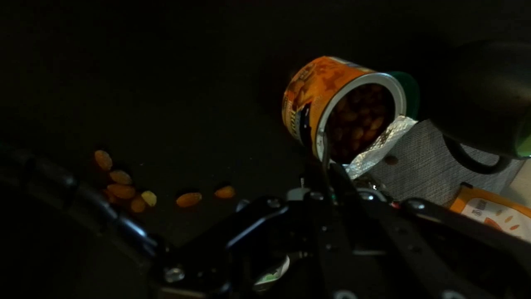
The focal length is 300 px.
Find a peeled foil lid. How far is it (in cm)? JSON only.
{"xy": [367, 159], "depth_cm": 19.8}
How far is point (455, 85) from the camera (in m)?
0.29
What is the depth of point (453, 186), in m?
0.46
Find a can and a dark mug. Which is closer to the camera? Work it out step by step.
Can: at (330, 76), depth ≈ 19.5 cm
Dark mug: at (478, 94), depth ≈ 27.0 cm
Comparison: 19.5 < 27.0
Answer: can
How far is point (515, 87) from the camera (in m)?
0.25
